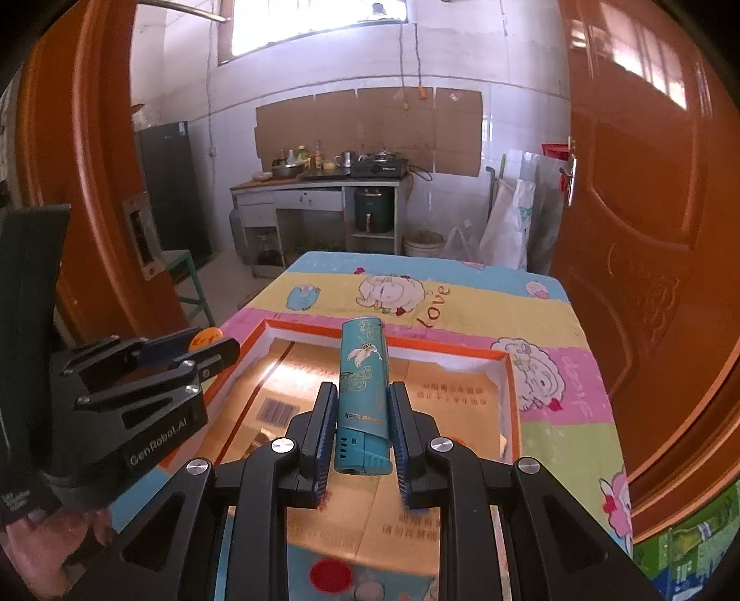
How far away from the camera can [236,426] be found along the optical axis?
25.2 centimetres

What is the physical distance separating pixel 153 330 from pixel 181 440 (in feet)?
0.894

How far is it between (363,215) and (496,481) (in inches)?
71.95

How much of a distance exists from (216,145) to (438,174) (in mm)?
2041

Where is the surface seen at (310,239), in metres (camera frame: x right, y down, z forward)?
(-0.416, -0.587, 2.091)

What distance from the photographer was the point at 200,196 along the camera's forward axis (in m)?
2.442

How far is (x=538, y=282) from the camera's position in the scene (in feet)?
1.548

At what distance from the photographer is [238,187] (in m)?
1.747

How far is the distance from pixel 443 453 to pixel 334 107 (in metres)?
2.315

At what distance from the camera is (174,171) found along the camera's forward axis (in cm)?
191.9

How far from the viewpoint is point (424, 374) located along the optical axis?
0.302 m

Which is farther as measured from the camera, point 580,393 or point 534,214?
point 534,214

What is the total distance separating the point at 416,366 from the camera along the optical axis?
31.3cm

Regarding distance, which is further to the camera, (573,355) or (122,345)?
(573,355)

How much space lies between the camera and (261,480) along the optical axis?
5.9cm

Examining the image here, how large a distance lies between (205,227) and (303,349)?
112.10 inches

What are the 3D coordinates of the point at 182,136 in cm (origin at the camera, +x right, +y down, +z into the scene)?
(-168.5, -166.6, 183.7)

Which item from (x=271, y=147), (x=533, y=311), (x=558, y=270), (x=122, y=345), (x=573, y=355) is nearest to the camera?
(x=122, y=345)

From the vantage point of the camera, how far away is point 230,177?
2.251 meters

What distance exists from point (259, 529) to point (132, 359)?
0.150m

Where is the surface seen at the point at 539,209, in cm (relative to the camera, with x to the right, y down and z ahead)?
(101.0, -62.3, 134.9)

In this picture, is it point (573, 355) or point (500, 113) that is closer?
point (573, 355)

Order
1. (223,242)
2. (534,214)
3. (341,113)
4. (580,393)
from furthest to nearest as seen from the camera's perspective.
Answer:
(223,242)
(341,113)
(534,214)
(580,393)
